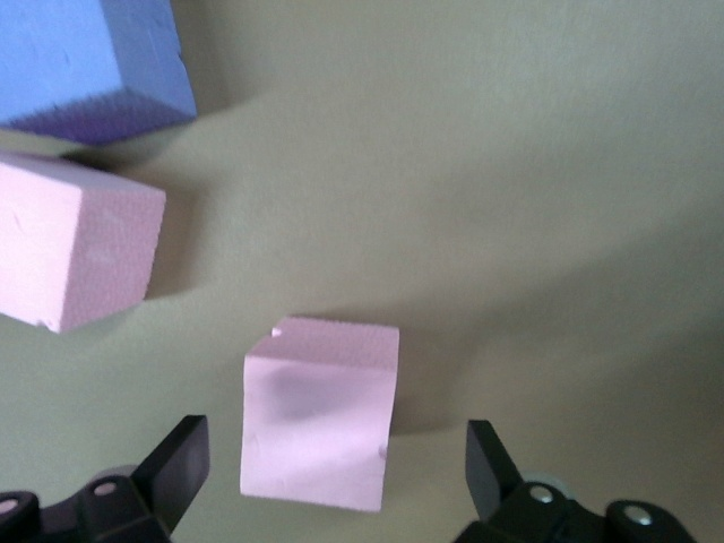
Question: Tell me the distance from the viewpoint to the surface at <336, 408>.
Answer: The camera is 6.6 in from the surface at <336, 408>.

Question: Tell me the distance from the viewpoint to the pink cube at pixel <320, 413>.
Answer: The camera is 6.6 in from the pink cube at pixel <320, 413>.

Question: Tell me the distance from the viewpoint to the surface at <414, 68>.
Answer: The camera is 7.9 in from the surface at <414, 68>.

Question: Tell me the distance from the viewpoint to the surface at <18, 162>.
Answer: The camera is 6.8 in from the surface at <18, 162>.

